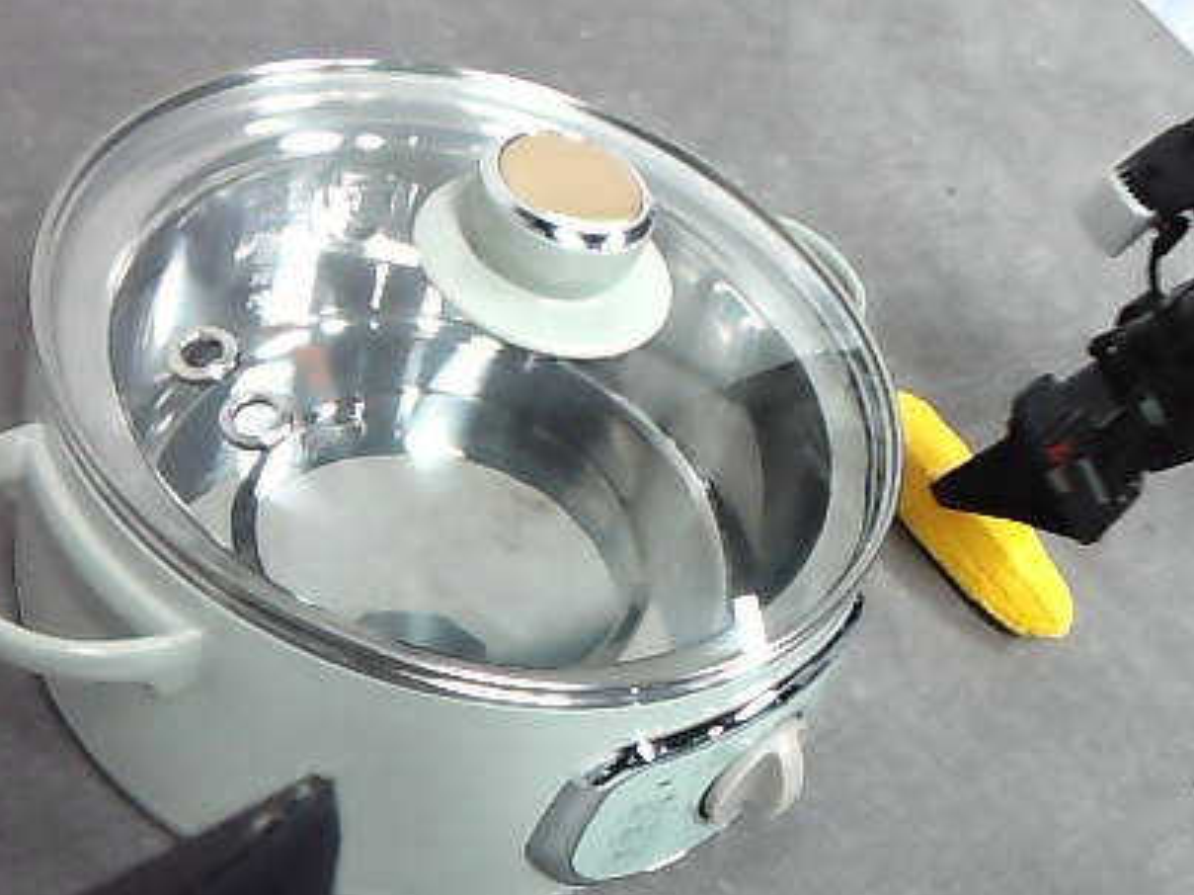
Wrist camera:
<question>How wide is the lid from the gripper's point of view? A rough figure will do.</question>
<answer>~234 millimeters.</answer>
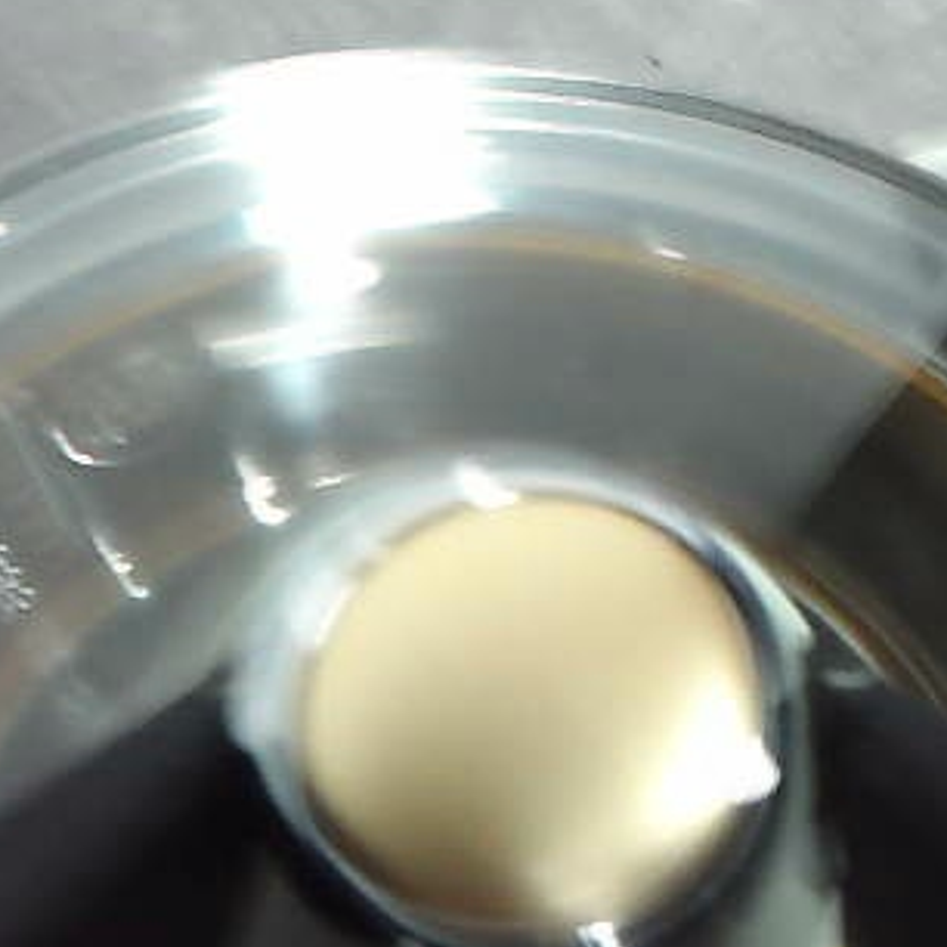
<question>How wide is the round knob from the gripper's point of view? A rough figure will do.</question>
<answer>~39 millimeters.</answer>
